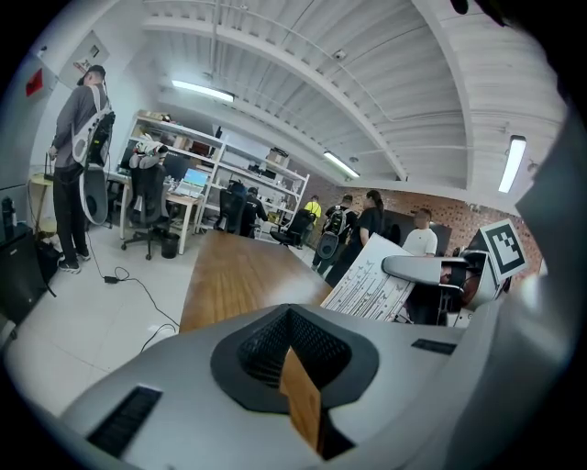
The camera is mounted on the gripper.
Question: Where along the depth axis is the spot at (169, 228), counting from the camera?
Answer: Approximately 66.3 in.

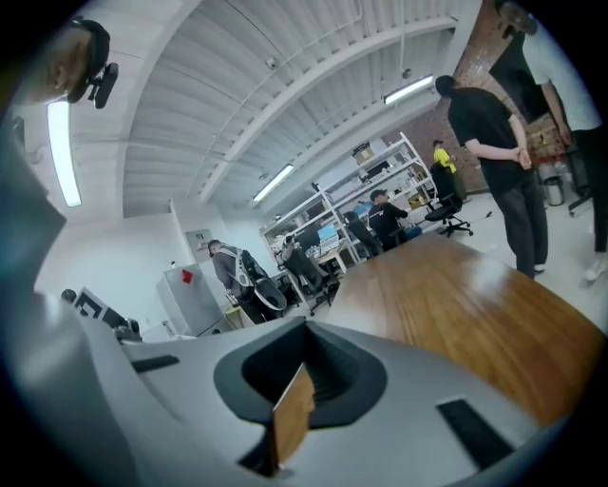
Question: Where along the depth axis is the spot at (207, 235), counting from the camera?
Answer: Approximately 90.0 in.

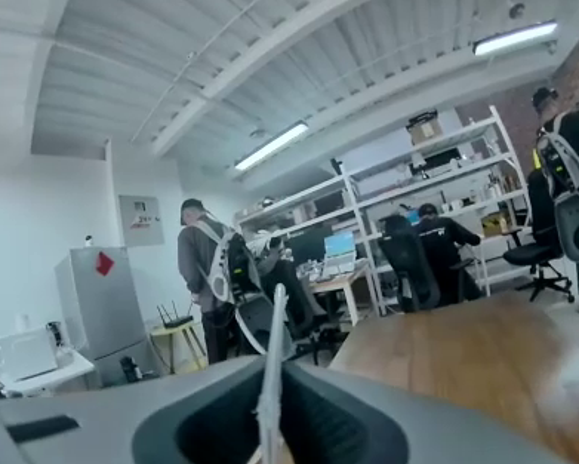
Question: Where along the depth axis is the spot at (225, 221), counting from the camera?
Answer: Approximately 136.4 in.

